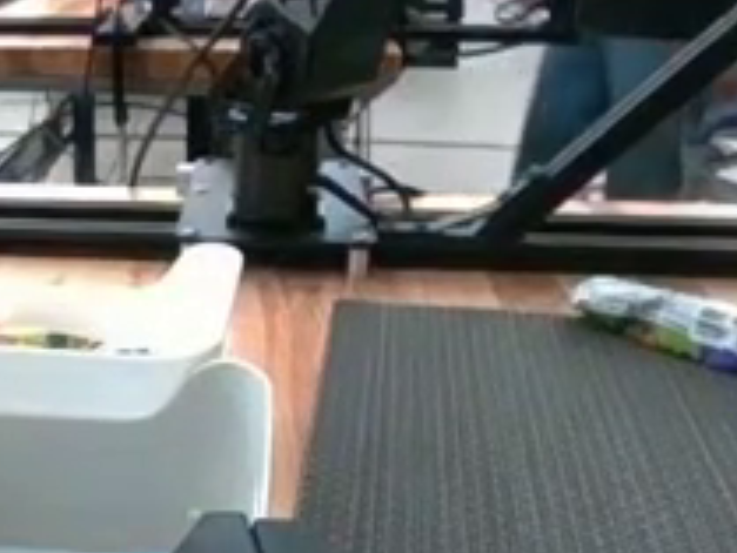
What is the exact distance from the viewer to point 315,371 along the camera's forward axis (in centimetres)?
59.7

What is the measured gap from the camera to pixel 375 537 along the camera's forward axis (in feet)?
1.446

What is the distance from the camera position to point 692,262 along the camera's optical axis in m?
0.798

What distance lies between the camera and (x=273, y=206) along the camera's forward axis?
2.470 feet

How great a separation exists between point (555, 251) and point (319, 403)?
0.288 metres

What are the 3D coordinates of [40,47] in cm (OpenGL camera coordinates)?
(-48.4, 33.8, -165.7)

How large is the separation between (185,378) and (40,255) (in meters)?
0.398

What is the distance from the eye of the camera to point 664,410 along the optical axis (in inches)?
22.56

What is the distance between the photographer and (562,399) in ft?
1.896

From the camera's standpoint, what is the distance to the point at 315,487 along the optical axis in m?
0.473

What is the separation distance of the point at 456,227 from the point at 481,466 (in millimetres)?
312

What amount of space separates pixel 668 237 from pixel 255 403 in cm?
50.8

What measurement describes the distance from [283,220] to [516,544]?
36.0cm

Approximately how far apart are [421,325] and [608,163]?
197mm

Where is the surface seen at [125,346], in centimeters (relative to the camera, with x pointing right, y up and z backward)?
(-11.4, -3.3, -52.4)

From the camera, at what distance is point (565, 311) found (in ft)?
2.299

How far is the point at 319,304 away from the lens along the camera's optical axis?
2.267 feet

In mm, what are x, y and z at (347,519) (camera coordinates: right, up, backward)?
(-10, -97, -453)
